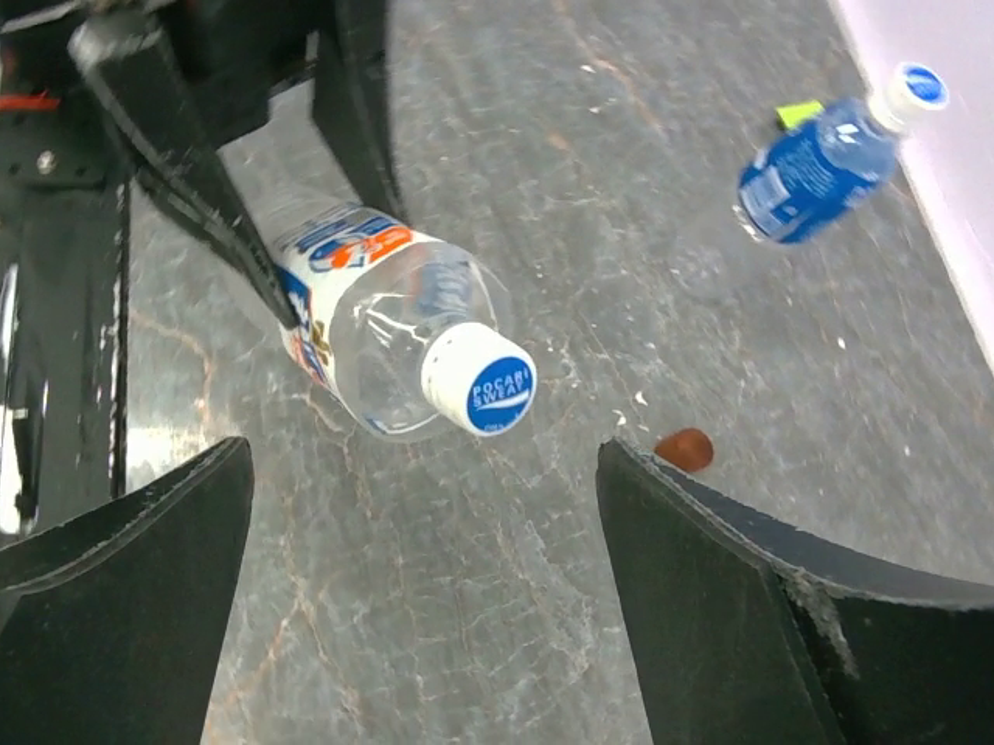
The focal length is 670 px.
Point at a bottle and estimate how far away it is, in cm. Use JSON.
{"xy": [820, 169], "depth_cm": 39.2}
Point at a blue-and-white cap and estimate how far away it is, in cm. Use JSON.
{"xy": [477, 371], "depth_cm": 19.1}
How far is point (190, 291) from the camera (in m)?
0.44
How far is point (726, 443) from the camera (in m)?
0.49
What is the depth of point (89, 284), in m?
0.43
